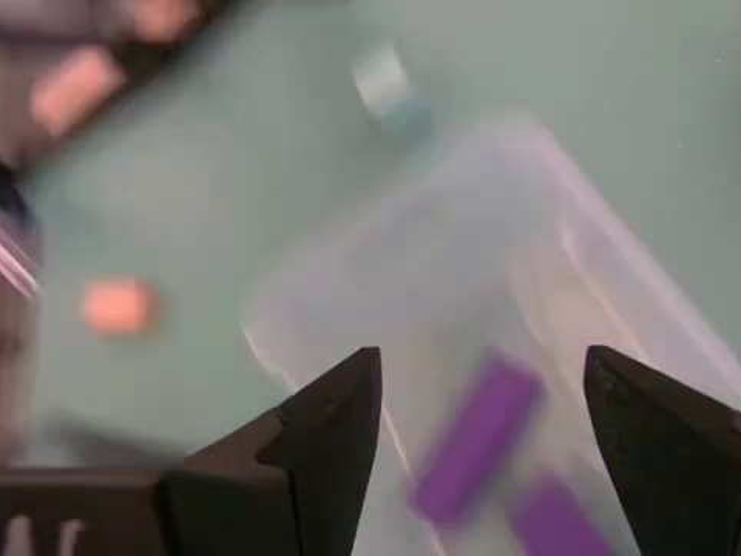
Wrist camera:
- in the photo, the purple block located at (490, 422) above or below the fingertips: Below
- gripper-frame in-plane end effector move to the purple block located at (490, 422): Right by 0.5 in, down by 2.8 in
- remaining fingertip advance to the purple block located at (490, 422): 3.0 in
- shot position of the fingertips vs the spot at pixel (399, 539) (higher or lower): Higher
